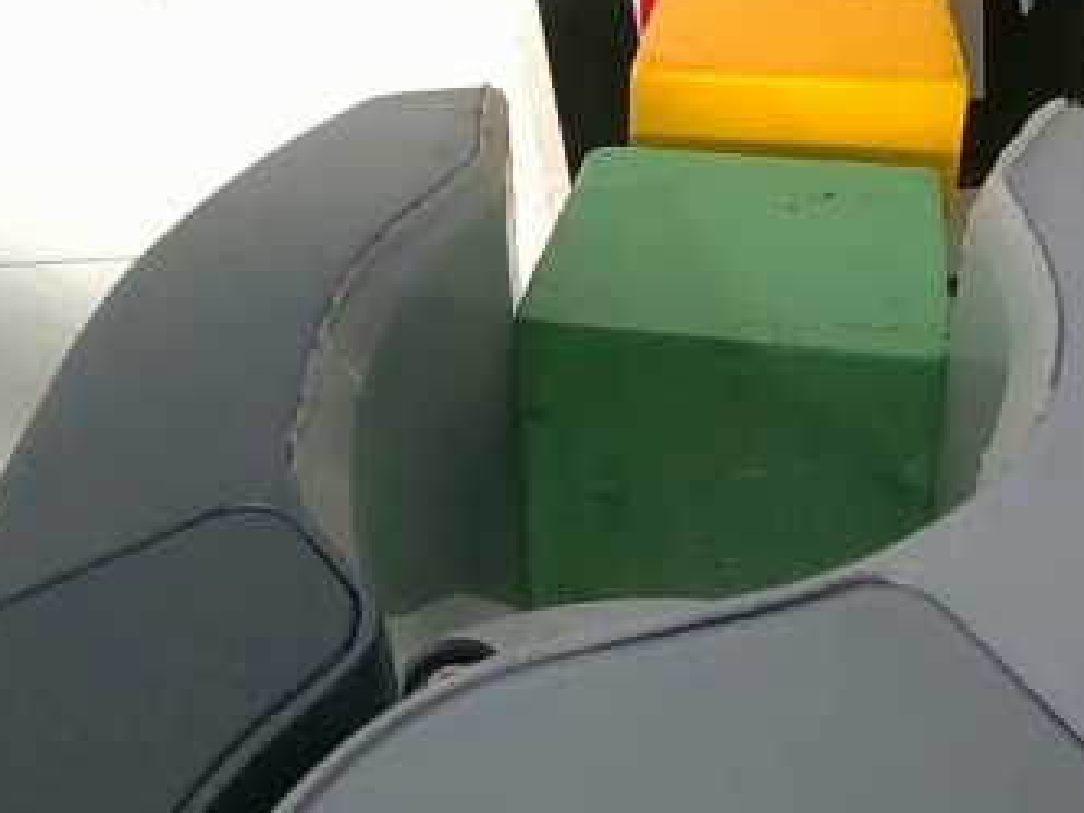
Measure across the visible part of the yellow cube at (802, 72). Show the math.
True span: about 3.9 cm
Endpoints: (640, 51), (964, 94)
Span in the image = sqrt((964 - 640)^2 + (94 - 51)^2) = 327 px
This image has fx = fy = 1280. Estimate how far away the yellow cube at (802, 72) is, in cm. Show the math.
Distance = focal length * true span / span in the image = 1280 * 3.9 / 327 = 15.3 cm
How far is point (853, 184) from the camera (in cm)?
13.6
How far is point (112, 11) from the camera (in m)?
0.26
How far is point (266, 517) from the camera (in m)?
0.07
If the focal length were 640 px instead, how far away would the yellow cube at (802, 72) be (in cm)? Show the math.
Distance = focal length * true span / span in the image = 640 * 3.9 / 327 = 7.6 cm
